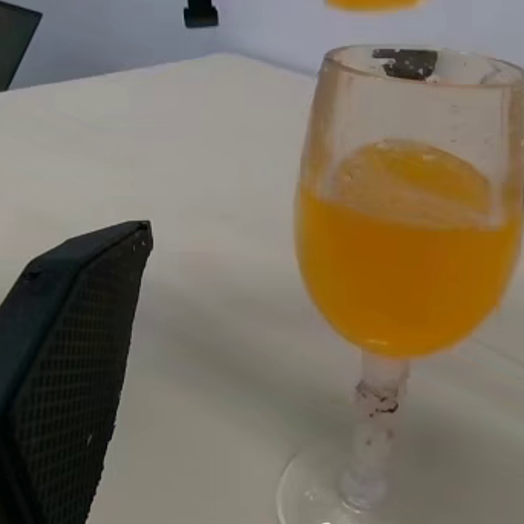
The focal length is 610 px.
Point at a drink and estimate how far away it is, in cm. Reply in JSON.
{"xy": [408, 242], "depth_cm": 17.8}
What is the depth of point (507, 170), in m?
0.18
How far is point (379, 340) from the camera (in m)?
0.20
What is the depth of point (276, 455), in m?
0.26
